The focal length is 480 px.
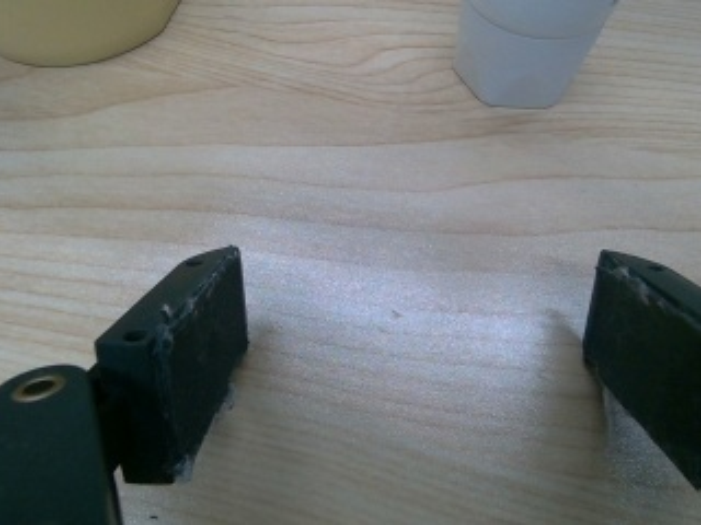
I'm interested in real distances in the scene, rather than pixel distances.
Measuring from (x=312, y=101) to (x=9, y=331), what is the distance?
0.094m

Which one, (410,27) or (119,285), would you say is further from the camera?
(410,27)

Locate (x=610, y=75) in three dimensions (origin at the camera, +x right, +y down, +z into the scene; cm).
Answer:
(7.8, -5.6, 13.8)

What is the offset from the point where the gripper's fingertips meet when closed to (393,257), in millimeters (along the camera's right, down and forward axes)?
(-5, -8, 2)

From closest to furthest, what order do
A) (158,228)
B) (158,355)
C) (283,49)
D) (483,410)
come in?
(158,355) → (483,410) → (158,228) → (283,49)

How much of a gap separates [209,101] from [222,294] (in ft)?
0.264

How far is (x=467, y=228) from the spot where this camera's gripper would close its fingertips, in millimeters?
21

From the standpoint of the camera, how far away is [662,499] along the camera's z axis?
0.087m

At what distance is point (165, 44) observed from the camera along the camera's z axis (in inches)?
5.99

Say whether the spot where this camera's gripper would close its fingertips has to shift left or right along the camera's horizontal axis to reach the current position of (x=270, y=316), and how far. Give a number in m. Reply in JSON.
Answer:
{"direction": "left", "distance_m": 0.033}

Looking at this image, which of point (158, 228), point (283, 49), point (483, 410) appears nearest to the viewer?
point (483, 410)

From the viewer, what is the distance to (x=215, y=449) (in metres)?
0.096

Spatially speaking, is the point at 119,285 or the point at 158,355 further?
the point at 119,285

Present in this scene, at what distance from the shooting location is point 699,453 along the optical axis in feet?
0.205

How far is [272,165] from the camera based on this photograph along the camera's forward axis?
0.418 ft

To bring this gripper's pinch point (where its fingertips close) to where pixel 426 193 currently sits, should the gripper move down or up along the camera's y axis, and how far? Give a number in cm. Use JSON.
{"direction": "up", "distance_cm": 2.4}

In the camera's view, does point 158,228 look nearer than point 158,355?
No

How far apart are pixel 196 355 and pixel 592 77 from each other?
0.135 m

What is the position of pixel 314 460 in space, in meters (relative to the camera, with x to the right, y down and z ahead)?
(-0.007, 0.039, 0.094)

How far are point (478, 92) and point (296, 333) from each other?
0.085 meters

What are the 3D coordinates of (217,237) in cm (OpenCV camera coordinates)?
(-3.2, -0.6, 11.8)

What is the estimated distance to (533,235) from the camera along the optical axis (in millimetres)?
114

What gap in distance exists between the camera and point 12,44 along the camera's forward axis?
0.142 m

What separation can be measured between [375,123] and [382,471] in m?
0.089

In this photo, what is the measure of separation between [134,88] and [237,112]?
0.109ft

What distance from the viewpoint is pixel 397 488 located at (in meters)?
0.090

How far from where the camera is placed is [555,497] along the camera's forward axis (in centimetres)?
8.8
